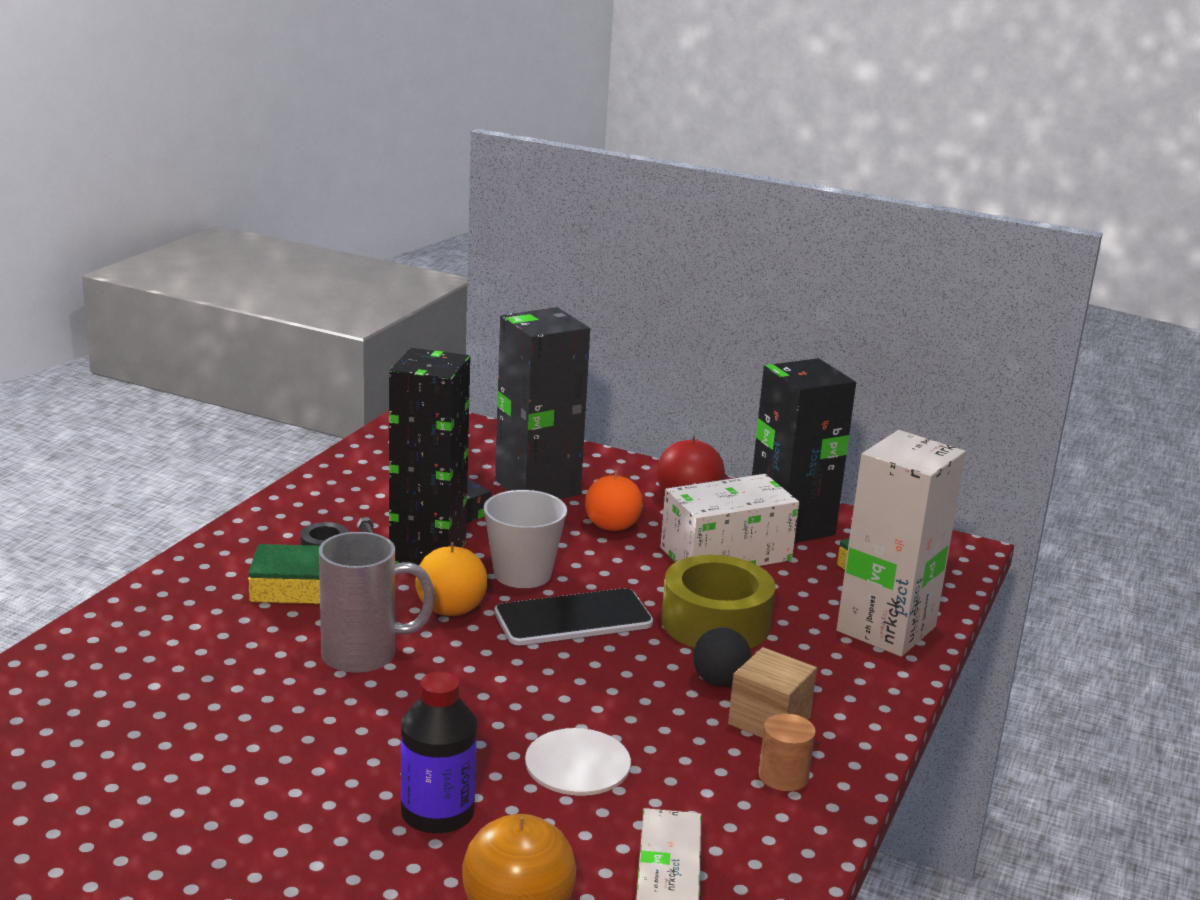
The depth of the spot at pixel [478, 697] is 1.39 m.
The ball at pixel [720, 655] sits 1.40 m from the camera.
The ball at pixel [720, 655] and the spot at pixel [479, 455] sit about 0.56 m from each other.
The camera is separated from the sponge at pixel [285, 574] by 1.51 m.
The camera's distance to the box at pixel [806, 439] comes out to 1.65 m.
The z-distance from the camera to the spot at pixel [479, 455] is 1.86 m.
By my estimate, the spot at pixel [413, 558] is 1.60 m from the camera.
The distance from the camera to the spot at pixel [391, 646] is 1.43 m.
